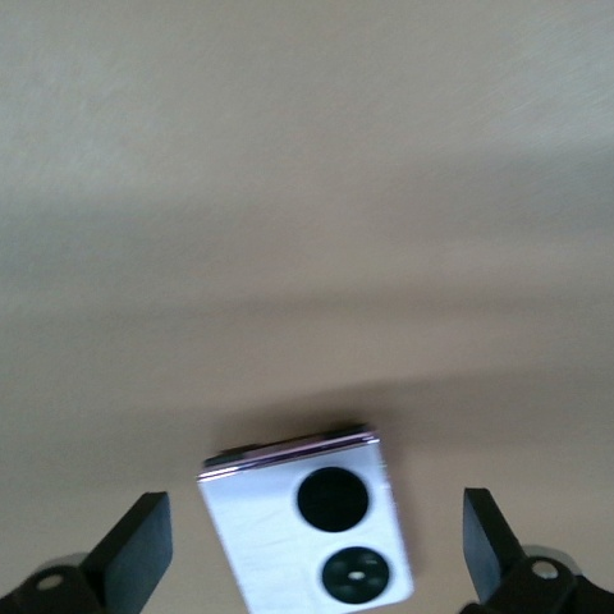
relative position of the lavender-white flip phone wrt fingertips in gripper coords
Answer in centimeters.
left by 0.7 / down by 2.8 / forward by 4.0
